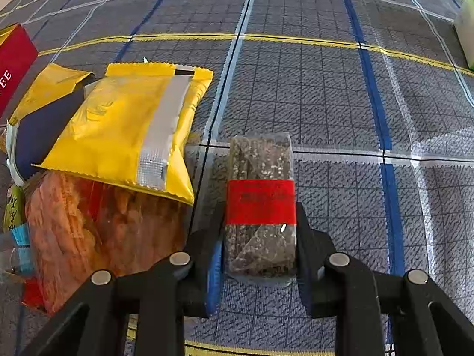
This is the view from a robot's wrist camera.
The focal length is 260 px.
The red label at (254, 201) doesn't move. Which direction in the frame, up or down, does the yellow packet at (126, 137) have to travel to reach it?
Answer: Down
Which direction, right or left, would a robot push the red label at (254, 201) to get it to the yellow packet at (126, 137)?
Answer: Left
Does the red label at (254, 201) measure under 4 centimetres across?
Answer: Yes
